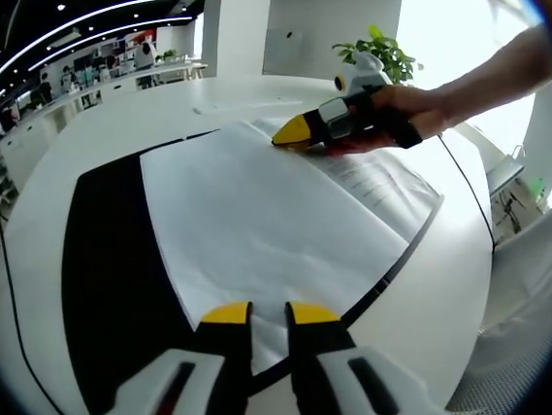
Of the two, the point at (206, 287) and the point at (390, 226), which is closest to the camera?
The point at (206, 287) is the nearer one.

i need the depth for the point at (194, 258)
Report lengths in m.
It's 0.143 metres away.

What distance separates the point at (260, 327) from the camera? Report lengths in m.
That's 0.112 metres.

Estimate the depth separation of the point at (266, 155) relative to the point at (386, 280). Report lengths in m.
Just about 0.104 metres.

Could you estimate how far the point at (387, 173) is from the camera? Report lengths in m.
It's roughly 0.257 metres from the lens.

